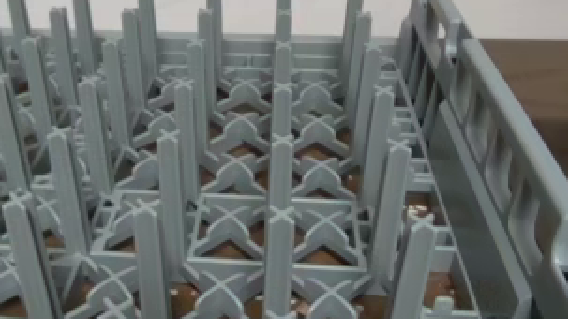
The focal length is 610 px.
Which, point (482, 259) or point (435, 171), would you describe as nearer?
point (482, 259)

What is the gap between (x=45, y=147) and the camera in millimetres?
391

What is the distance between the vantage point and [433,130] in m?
0.40

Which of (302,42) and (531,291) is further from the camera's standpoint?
(302,42)

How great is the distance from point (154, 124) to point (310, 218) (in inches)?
5.44

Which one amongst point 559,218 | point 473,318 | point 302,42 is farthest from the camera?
point 302,42

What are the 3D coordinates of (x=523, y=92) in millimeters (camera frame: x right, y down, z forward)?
(197, -56, 534)

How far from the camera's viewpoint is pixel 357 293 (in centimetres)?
31.3

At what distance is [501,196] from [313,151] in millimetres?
146

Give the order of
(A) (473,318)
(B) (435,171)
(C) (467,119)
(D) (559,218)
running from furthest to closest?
(B) (435,171), (C) (467,119), (A) (473,318), (D) (559,218)

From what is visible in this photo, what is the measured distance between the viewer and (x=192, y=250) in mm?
327

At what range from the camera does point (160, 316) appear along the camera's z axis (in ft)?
0.85

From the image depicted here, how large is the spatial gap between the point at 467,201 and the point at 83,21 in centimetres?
30.8

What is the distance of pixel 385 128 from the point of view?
350 millimetres

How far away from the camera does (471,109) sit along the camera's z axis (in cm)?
34.5

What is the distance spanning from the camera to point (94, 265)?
306mm

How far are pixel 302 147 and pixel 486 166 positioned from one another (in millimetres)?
133

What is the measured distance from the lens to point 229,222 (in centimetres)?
34.0

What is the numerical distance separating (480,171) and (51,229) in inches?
9.13

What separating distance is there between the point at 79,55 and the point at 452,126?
281 millimetres

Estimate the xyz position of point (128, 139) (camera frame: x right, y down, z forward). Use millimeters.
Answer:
(-105, -13, 398)

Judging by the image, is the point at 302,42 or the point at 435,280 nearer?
the point at 435,280

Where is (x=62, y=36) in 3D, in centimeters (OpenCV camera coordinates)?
(-16.1, -8.9, 42.3)
